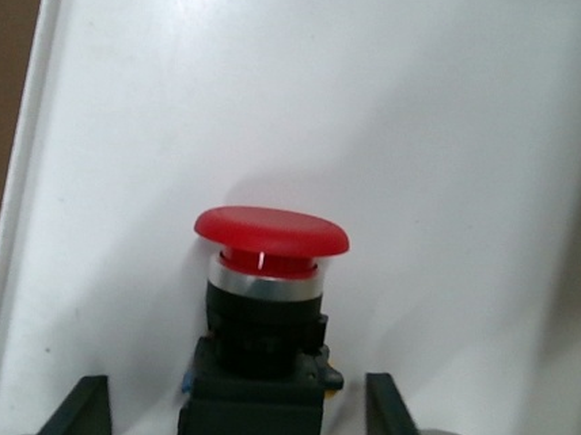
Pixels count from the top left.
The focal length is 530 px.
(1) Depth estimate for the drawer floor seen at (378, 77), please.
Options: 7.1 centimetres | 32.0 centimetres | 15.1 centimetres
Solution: 15.1 centimetres
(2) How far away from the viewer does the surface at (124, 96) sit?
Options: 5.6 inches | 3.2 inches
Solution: 5.6 inches
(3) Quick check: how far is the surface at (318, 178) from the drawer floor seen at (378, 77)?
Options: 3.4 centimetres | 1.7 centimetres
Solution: 3.4 centimetres
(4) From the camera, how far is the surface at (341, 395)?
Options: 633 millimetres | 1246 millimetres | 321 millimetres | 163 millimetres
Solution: 163 millimetres
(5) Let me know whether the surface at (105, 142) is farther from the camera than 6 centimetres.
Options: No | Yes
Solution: Yes
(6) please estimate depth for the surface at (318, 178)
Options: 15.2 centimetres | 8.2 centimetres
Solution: 15.2 centimetres
